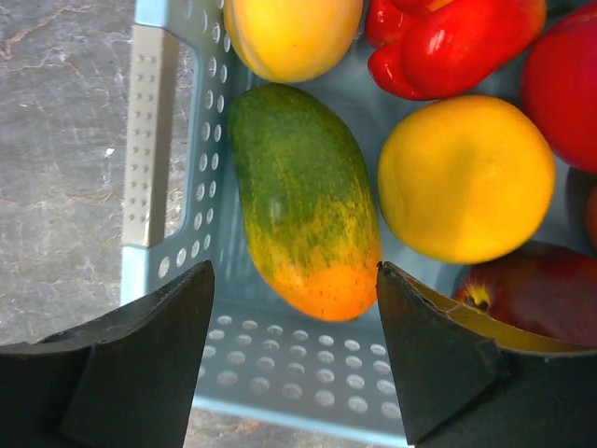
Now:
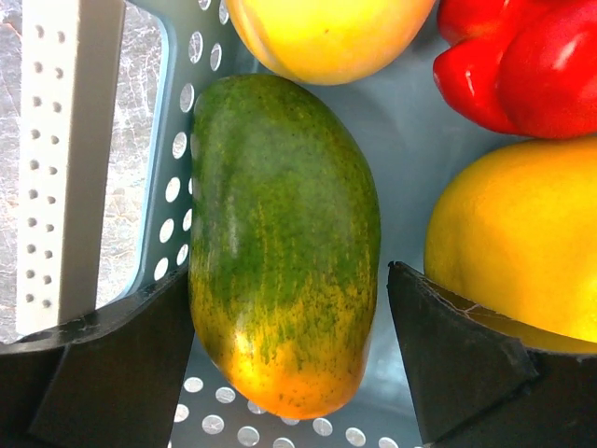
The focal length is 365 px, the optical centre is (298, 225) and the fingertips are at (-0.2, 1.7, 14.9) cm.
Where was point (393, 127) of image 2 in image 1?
[351, 103]
